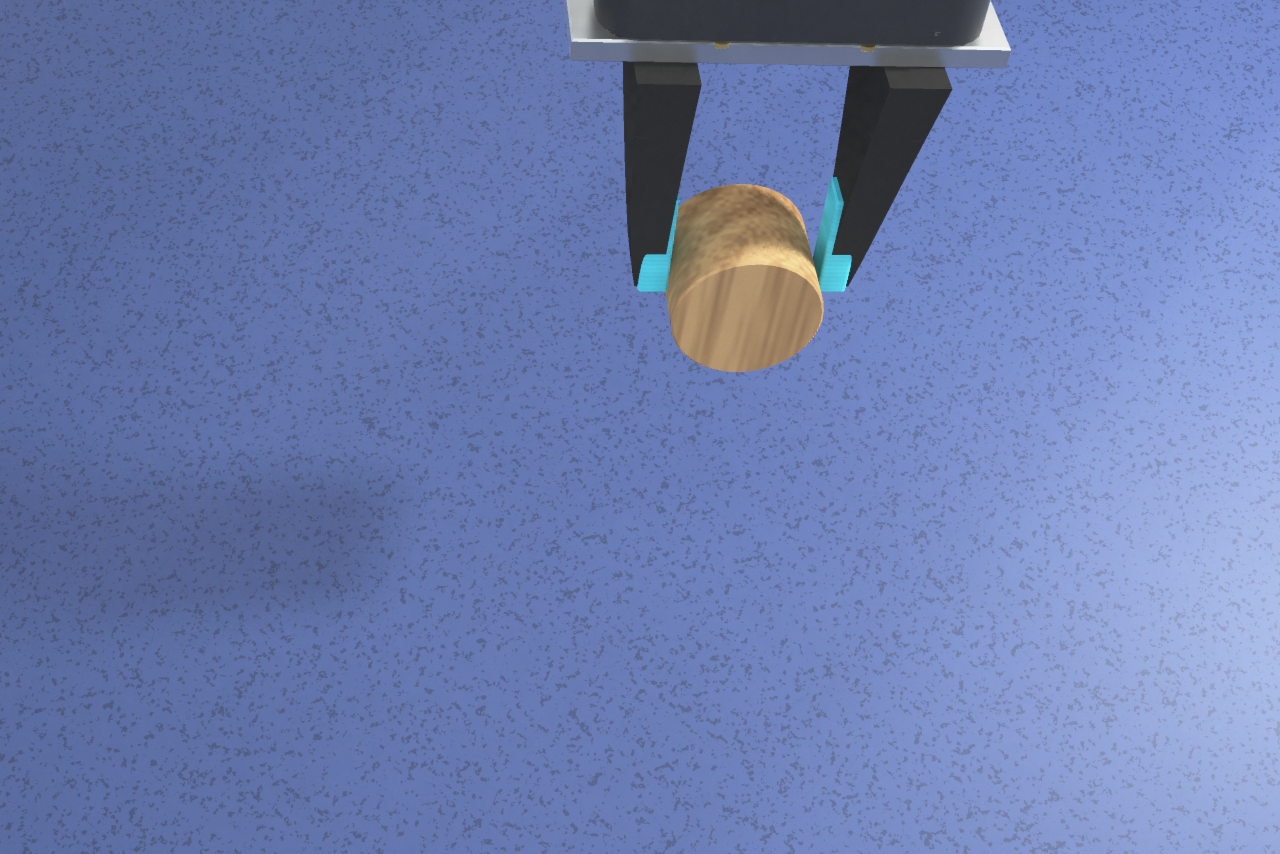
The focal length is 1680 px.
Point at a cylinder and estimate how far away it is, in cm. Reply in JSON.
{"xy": [742, 279], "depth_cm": 43.0}
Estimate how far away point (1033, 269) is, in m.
0.586
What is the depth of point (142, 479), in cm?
53.8
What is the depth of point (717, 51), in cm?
38.3
